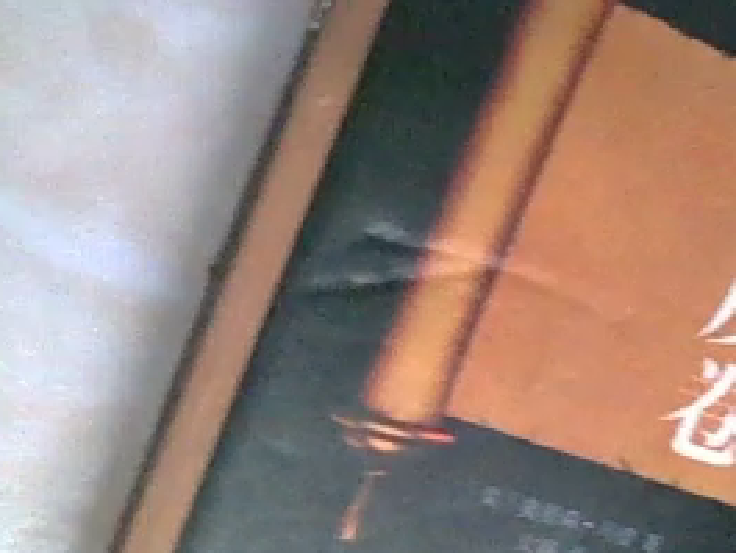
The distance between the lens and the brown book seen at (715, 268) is 15.1 centimetres.
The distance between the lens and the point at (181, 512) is 14.0 centimetres.
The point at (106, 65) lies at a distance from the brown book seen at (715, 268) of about 8.6 centimetres.
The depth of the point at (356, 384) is 14.2 centimetres.
